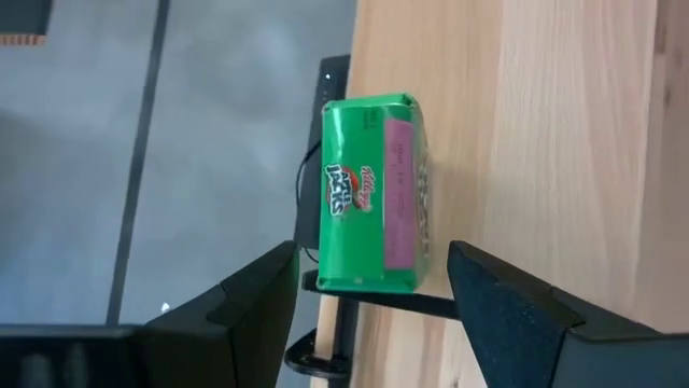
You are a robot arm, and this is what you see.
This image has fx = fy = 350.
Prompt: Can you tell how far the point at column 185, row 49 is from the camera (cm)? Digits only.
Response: 162.7

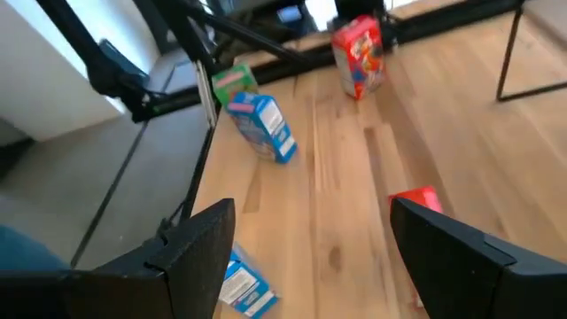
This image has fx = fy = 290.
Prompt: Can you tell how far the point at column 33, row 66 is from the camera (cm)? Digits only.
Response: 258.2

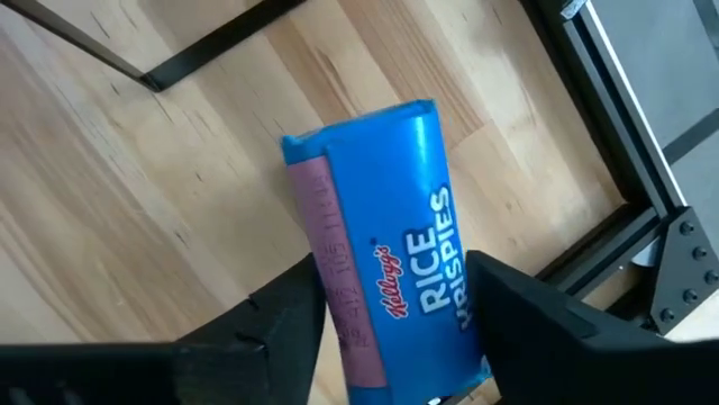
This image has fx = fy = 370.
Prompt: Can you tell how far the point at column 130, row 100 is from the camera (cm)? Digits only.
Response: 18.1

